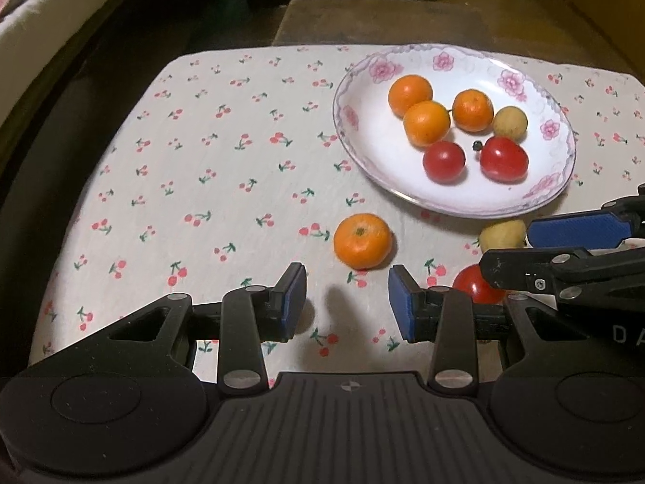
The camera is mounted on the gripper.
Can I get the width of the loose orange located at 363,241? 0.036 m
